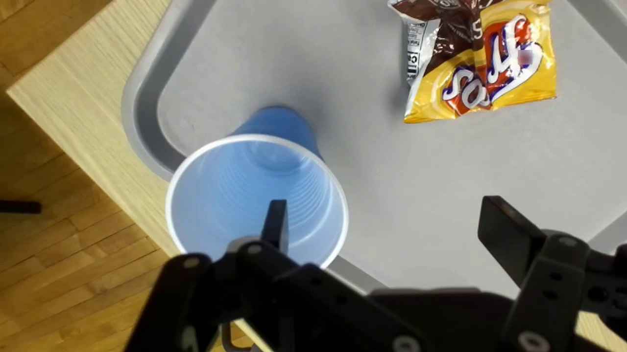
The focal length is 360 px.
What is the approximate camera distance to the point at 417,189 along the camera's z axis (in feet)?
1.007

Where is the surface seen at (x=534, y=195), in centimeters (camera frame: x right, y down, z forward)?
(18.8, 2.0, 30.9)

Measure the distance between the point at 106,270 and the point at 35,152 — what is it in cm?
45.6

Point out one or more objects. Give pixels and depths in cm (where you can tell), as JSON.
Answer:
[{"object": "upright blue cup", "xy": [291, 124]}, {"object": "grey tray", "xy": [401, 166], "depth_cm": 29.9}]

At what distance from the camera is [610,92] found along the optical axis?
0.899 ft

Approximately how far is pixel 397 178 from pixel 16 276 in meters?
1.533

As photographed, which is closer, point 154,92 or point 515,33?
point 515,33

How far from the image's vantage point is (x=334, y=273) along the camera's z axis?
32.5 cm

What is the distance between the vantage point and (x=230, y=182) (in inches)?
9.72

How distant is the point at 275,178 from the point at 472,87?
0.525 ft

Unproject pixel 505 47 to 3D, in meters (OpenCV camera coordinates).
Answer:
(0.128, -0.084, 0.242)

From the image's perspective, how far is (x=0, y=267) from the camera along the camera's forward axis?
1.253 meters

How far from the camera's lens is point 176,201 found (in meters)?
0.180

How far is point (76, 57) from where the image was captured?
26.7 cm

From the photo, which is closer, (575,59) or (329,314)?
(329,314)

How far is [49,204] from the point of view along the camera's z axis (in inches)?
45.36

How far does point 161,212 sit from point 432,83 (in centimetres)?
25.0

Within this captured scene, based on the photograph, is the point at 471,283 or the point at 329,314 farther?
the point at 471,283
